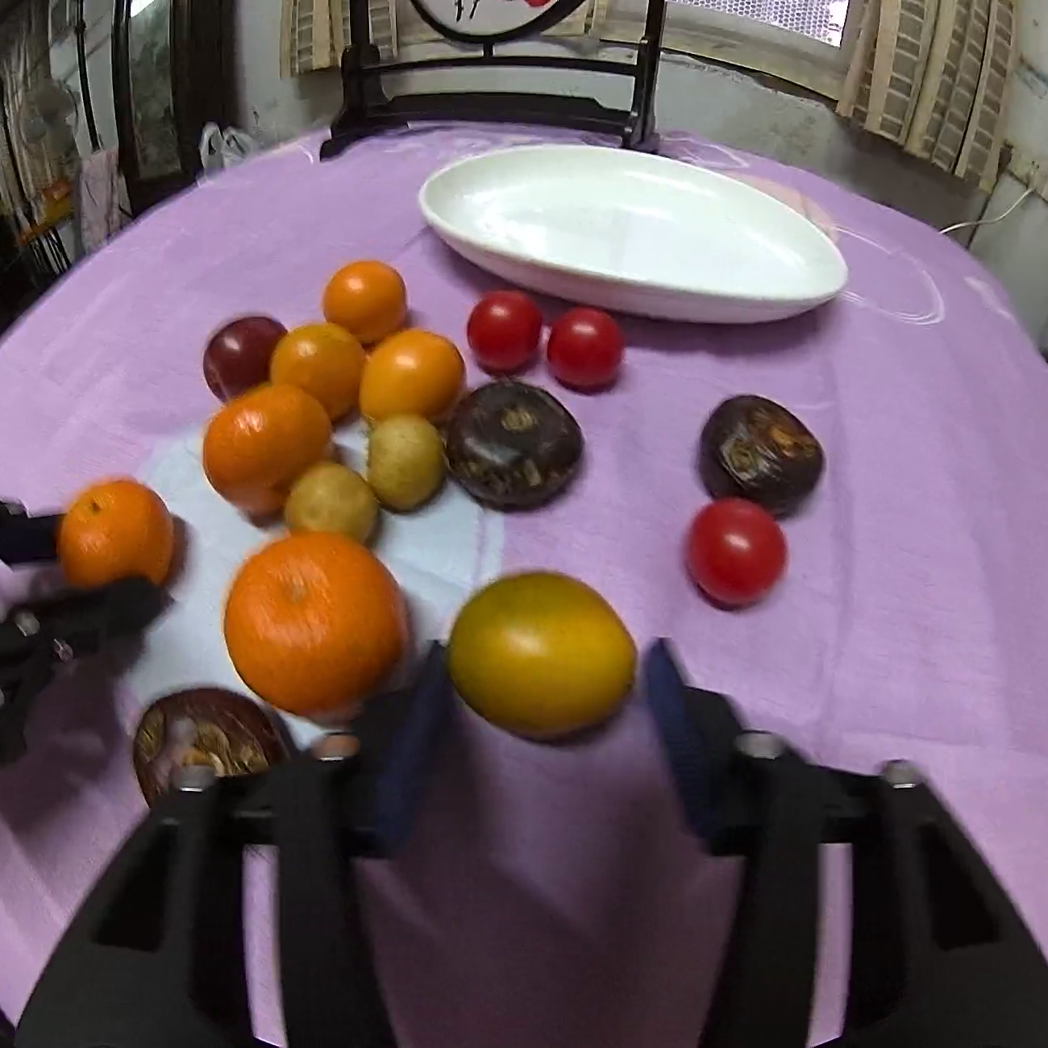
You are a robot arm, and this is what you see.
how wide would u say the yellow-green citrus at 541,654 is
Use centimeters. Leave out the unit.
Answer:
4.1
